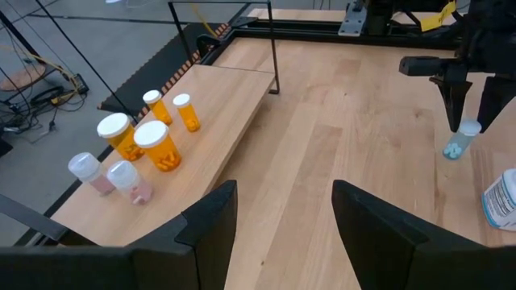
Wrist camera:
The white bottle at (x=498, y=196) - up or down from the gripper axis in the wrist image?
Answer: down
For alignment with the white bottle at (x=498, y=196), would you move the gripper left or right?
Answer: right
remaining end effector advance to the tiny pale blue medicine bottle at (x=470, y=127)? I need it in cm. Round it.
Answer: 23
Find the left/right offset of the tiny pale blue medicine bottle at (x=470, y=127) relative to the tips of the gripper. I need it in cm. Round it. Count right as positive.
Answer: 26
Tell me whether the jaws would still fall short of the white bottle at (x=498, y=196) once pushed 31 cm along their axis. (Y/N)
Answer: N
